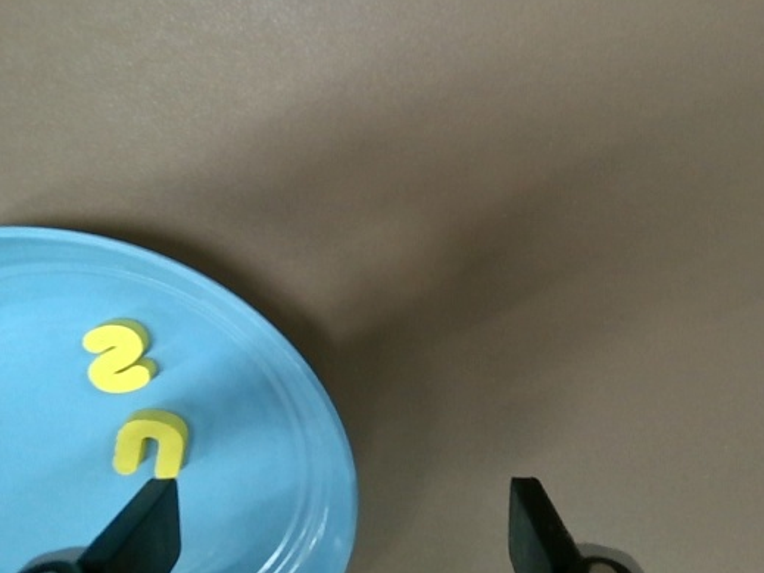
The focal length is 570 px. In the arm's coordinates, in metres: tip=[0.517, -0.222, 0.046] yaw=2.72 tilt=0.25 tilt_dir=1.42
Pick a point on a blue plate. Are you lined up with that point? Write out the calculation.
Blue plate: at (12, 479)
Spot straight below the gripper: (344, 437)
Error right in the image ≈ -0.123 m
Error up in the image ≈ -0.023 m
Image right, in the arm's axes = (cos(yaw), sin(yaw)) = (cos(2.72), sin(2.72)) = (-0.912, 0.409)
Image up, in the arm's axes = (-sin(yaw), cos(yaw)) = (-0.409, -0.912)
Move = error right · image right + error up · image up = -0.123 · (-0.912, 0.409) + (-0.023) · (-0.409, -0.912) = (0.122, -0.029) m
Goal = tip + move = (0.517, -0.222) + (0.122, -0.029) = (0.639, -0.251) m
Length of the move = √(0.122² + (-0.029)²) = 0.125 m
Lined up (within 0.02 m)? 0.125 ≥ 0.02, so no
